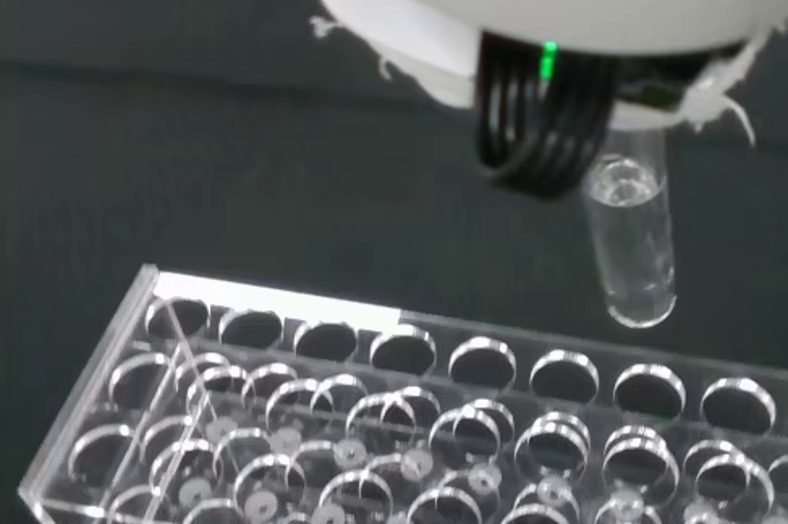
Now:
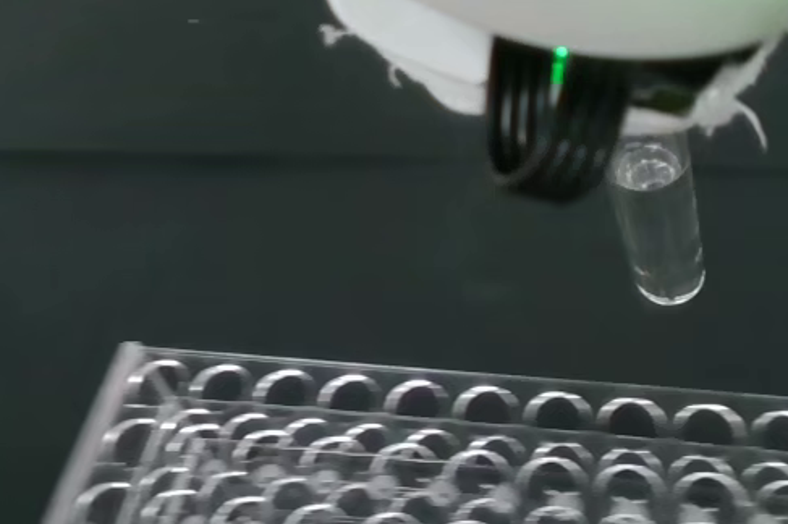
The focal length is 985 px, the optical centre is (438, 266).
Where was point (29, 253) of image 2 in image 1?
[30, 170]
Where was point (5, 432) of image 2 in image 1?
out of view
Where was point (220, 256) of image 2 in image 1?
[246, 193]
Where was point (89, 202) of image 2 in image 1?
[102, 123]
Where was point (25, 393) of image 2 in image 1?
[12, 323]
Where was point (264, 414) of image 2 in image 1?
[287, 371]
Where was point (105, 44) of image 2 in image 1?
out of view
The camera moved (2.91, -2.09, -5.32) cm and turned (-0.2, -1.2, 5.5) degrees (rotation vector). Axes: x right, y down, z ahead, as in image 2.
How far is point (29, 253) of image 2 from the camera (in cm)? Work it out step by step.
In image 1: (30, 170)
Lens distortion: small
Corrected for the turn = (30, 170) rotated by (0.2, 1.2, -5.5) degrees = (46, 206)
Parallax in y = 206 - 253 = -47 px
Pixels from centre = 206 - 266 = -60 px
Depth = (focal length * move down - pixels from centre * move ahead) / parallax = (985 * (-2.09) - (-60) * (-5.32)) / (-47) = (-2058.65 - 319.2) / (-47) = -2377.85 / (-47) = 50.6 cm
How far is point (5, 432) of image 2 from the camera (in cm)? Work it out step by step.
In image 1: out of view, so can't triangulate
Estimated depth ≈ 43.7 cm
